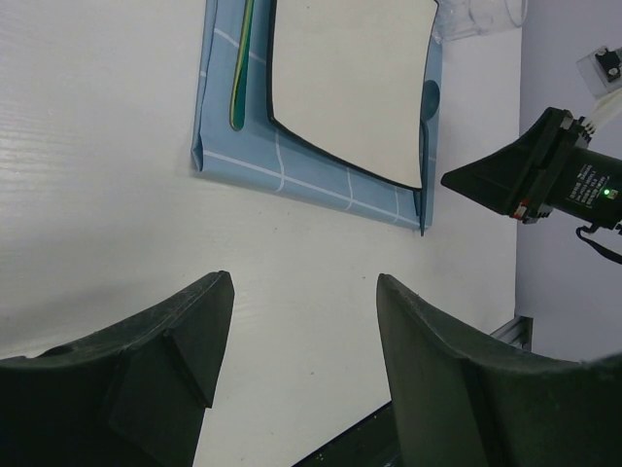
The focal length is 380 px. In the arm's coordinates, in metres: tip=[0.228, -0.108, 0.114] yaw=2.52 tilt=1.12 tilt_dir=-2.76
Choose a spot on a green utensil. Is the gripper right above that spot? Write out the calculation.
Green utensil: pixel (238, 96)
Going straight down, the gripper lands at: (169, 259)
Error right in the picture ≈ 0.047 m
Error up in the picture ≈ 0.106 m
Picture right, in the arm's axes = (cos(yaw), sin(yaw)) = (cos(2.52), sin(2.52)) = (-0.813, 0.582)
Picture up, in the arm's axes = (-sin(yaw), cos(yaw)) = (-0.582, -0.813)
Move = error right · picture right + error up · picture up = 0.047 · (-0.813, 0.582) + 0.106 · (-0.582, -0.813) = (-0.100, -0.059) m
Target = tip + move = (0.228, -0.108) + (-0.100, -0.059) = (0.128, -0.167) m
Distance to move = √((-0.100)² + (-0.059)²) = 0.116 m
Lined up (within 0.02 m)? 0.116 ≥ 0.02, so no
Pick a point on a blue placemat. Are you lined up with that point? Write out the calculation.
Blue placemat: pixel (258, 158)
Going straight down, the gripper lands at: (169, 259)
Error right in the picture ≈ 0.059 m
Error up in the picture ≈ 0.067 m
Picture right, in the arm's axes = (cos(yaw), sin(yaw)) = (cos(2.52), sin(2.52)) = (-0.813, 0.582)
Picture up, in the arm's axes = (-sin(yaw), cos(yaw)) = (-0.582, -0.813)
Move = error right · picture right + error up · picture up = 0.059 · (-0.813, 0.582) + 0.067 · (-0.582, -0.813) = (-0.087, -0.020) m
Target = tip + move = (0.228, -0.108) + (-0.087, -0.020) = (0.141, -0.128) m
Distance to move = √((-0.087)² + (-0.020)²) = 0.089 m
Lined up (within 0.02 m)? 0.089 ≥ 0.02, so no
